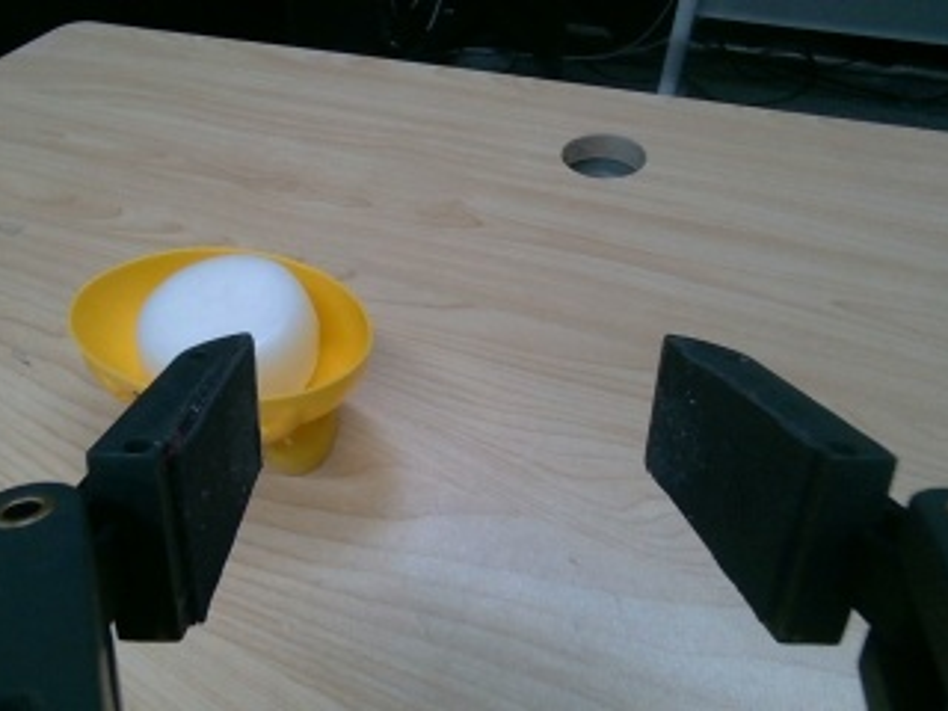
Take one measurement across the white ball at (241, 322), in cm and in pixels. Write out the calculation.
Physical size ~ 6.4 cm
Endpoints: (148, 304), (319, 337)
Size in the image = sqrt((319 - 148)**2 + (337 - 304)**2) = 174 px
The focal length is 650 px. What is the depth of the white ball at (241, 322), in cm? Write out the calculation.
Distance from the camera = focal length * physical size / size in the image = 650 * 6.4 / 174 = 23.9 cm
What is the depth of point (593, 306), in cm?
30.7
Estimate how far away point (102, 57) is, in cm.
56.0
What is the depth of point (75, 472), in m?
0.270
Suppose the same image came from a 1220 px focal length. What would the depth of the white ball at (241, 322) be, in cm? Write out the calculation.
Distance from the camera = focal length * physical size / size in the image = 1220 * 6.4 / 174 = 44.9 cm
